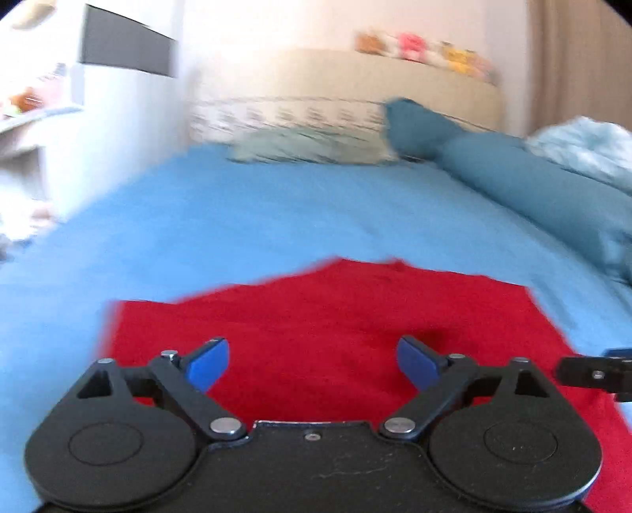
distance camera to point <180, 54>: 126 cm
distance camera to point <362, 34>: 123 cm
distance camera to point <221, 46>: 127 cm
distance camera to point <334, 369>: 22 cm
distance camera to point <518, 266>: 40 cm
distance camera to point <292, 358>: 23 cm
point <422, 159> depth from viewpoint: 130 cm
